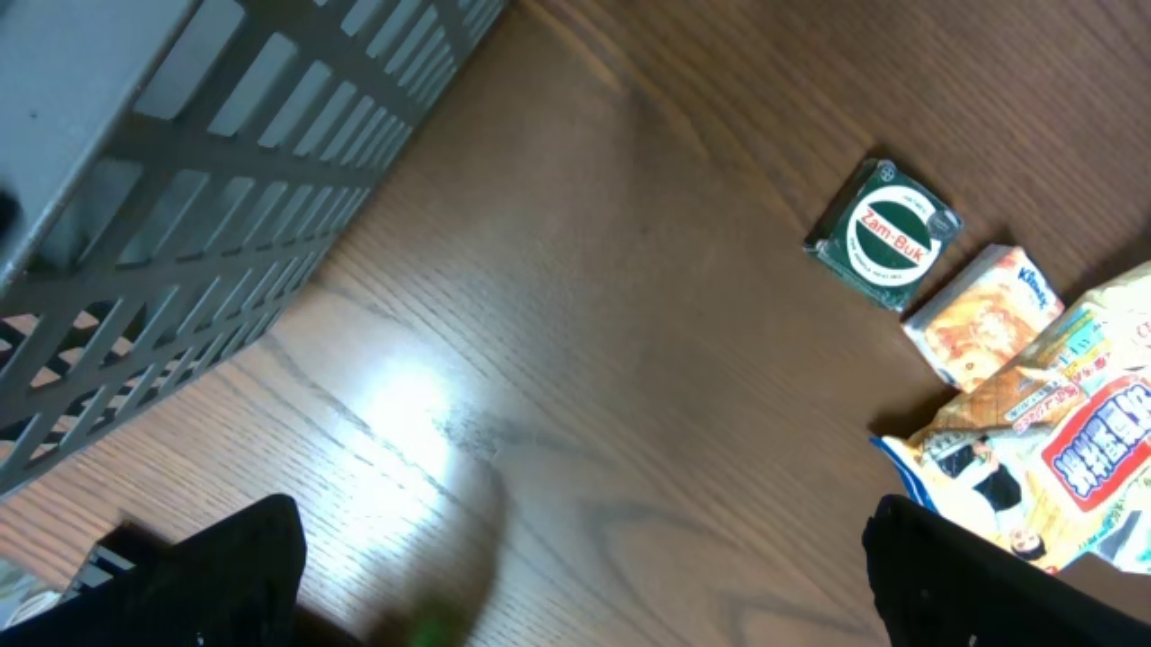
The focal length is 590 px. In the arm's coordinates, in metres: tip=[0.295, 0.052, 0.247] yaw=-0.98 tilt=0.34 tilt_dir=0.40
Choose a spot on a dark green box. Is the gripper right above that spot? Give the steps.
Dark green box: at (882, 236)
Where the gripper would land: (549, 328)
Error right in the picture ≈ 0.186 m
Error up in the picture ≈ 0.056 m
Picture right, in the arm's axes = (cos(yaw), sin(yaw)) = (cos(-0.98), sin(-0.98)) = (0.557, -0.830)
Picture up, in the arm's axes = (-sin(yaw), cos(yaw)) = (0.830, 0.557)
Move = error right · picture right + error up · picture up = 0.186 · (0.557, -0.830) + 0.056 · (0.830, 0.557) = (0.150, -0.123) m
Target = tip + move = (0.295, 0.052) + (0.150, -0.123) = (0.445, -0.071) m
Length of the move = √(0.150² + (-0.123)²) = 0.194 m
Lined up (within 0.02 m)? 0.194 ≥ 0.02, so no
